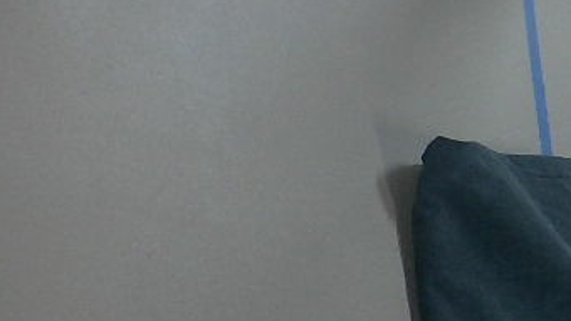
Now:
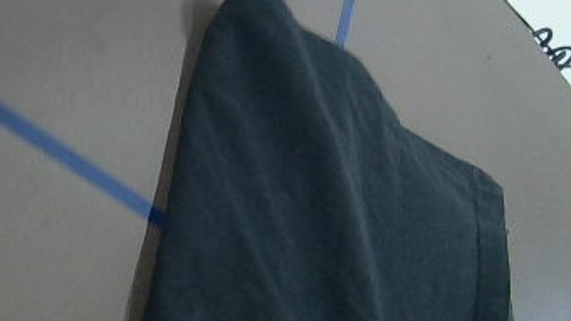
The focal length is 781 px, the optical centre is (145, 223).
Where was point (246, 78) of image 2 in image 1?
[475, 251]
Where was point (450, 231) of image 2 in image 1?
out of view
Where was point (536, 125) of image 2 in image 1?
out of view
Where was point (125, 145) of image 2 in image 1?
out of view
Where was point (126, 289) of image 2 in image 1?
out of view
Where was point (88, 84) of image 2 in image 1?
out of view
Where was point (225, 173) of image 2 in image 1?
out of view
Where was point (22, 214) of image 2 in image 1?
out of view
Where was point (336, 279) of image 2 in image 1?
out of view
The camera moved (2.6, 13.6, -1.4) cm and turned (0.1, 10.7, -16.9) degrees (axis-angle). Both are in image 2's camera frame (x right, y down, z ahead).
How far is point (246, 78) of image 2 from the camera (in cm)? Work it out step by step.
In image 1: (475, 251)
Lens distortion: small
Corrected for the turn = (475, 251) rotated by (-0.1, -10.7, 16.9) degrees = (295, 320)
Disparity in y = 320 - 78 = 242 px
Pixels from centre = 320 - 223 = 97 px
Depth = (focal length * move down - pixels from centre * move ahead) / disparity = (781 * 13.6 - 97 * (-1.4)) / 242 = (10621.6 - (-135.8)) / 242 = 10757.4 / 242 = 44.5 cm
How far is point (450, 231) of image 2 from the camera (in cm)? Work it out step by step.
In image 1: out of view, so can't triangulate
Estimated depth ≈ 58.4 cm
